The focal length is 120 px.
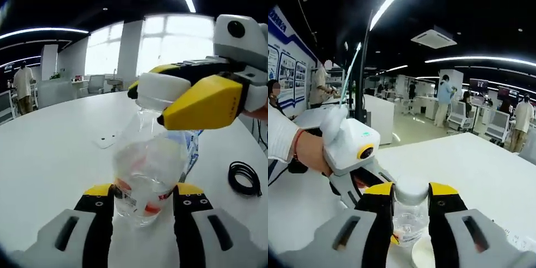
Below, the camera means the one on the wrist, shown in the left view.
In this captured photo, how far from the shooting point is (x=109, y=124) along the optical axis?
0.413m

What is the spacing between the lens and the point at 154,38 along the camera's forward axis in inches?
81.39

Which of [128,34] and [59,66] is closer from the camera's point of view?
[128,34]

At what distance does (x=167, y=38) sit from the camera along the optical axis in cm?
191.4

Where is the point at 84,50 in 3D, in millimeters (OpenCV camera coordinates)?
(-1981, -3147, 3398)

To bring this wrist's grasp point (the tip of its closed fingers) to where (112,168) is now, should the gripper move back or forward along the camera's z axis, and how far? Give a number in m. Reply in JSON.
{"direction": "forward", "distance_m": 0.105}

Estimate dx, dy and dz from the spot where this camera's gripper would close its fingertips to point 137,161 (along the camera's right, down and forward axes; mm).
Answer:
(-6, -31, -50)

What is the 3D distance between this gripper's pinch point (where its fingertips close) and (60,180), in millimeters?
166

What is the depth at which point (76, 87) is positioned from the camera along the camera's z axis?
278.4cm

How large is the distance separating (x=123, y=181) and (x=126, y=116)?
43.3 centimetres

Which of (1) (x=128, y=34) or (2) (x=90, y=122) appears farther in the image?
(1) (x=128, y=34)

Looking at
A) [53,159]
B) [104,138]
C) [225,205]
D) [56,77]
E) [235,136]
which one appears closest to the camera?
[225,205]

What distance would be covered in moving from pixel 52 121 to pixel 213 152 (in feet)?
1.999

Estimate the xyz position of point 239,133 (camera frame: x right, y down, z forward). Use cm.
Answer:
(57.7, -0.3, 45.5)

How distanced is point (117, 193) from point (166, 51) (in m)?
2.824

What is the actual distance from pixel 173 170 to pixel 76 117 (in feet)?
1.538

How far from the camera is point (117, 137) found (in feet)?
1.115

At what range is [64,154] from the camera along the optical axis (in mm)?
248

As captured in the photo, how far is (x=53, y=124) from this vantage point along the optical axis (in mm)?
384

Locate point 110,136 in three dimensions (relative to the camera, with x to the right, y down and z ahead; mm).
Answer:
(-70, 6, 344)

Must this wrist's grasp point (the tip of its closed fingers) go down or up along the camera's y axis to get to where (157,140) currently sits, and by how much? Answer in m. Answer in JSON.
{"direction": "up", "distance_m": 0.045}

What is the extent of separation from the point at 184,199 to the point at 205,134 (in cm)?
41.3

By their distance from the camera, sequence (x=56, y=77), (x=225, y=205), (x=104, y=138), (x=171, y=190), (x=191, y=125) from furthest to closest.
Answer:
(x=56, y=77) > (x=104, y=138) > (x=225, y=205) > (x=171, y=190) > (x=191, y=125)

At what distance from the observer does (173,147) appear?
74 mm

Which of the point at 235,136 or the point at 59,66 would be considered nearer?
the point at 235,136

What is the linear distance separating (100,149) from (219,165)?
31.2 cm

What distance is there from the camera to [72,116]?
458 millimetres
